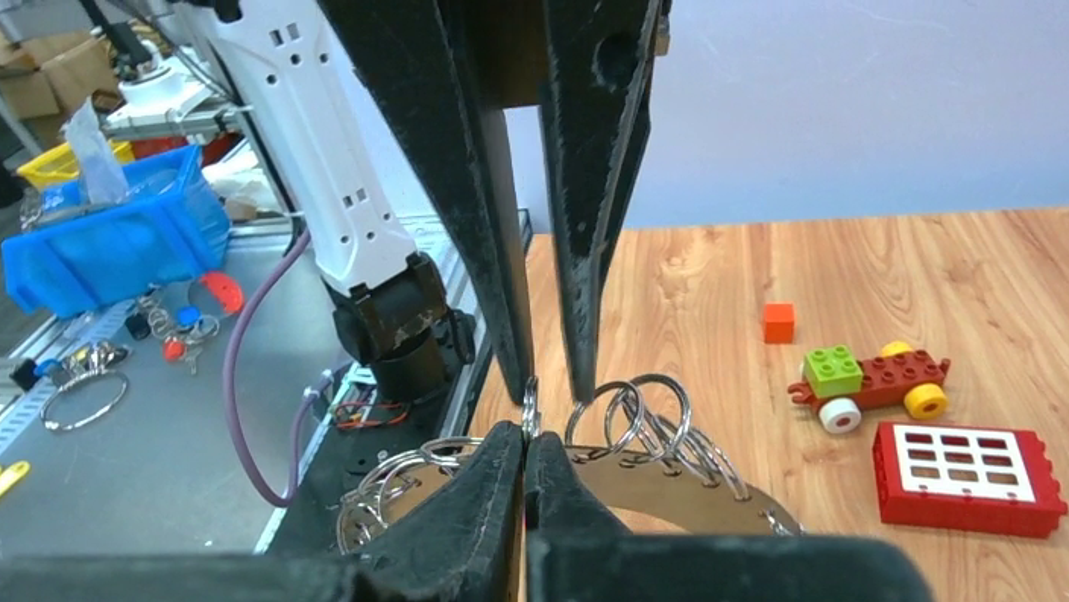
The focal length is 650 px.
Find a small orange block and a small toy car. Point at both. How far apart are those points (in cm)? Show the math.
Small orange block: pixel (776, 318), depth ≈ 56.6 cm
Small toy car: pixel (848, 386), depth ≈ 47.9 cm
Offset across the image ≈ 6.1 cm
Depth offset = 56.6 − 47.9 = 8.7 cm
Straight-line distance = √(offset across the image² + depth offset²) = √(6.1² + 8.7²) = 10.6 cm
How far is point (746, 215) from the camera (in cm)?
75.9
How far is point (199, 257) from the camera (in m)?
0.81
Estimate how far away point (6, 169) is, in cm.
334.0
